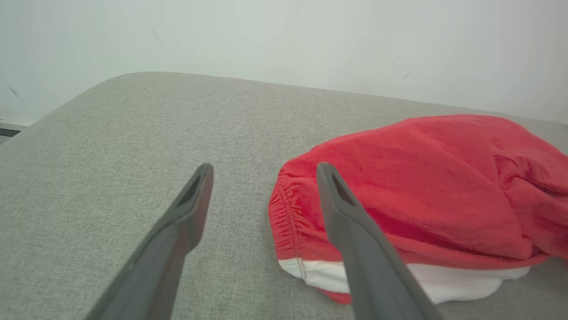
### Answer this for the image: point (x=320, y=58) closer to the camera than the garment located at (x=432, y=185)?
No

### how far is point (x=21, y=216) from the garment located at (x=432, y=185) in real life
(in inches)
12.0 in

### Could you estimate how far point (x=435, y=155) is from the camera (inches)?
7.0 in

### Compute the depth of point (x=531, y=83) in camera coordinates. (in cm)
61.5 cm

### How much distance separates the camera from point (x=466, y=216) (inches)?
6.6 in

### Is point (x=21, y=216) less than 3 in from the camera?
No

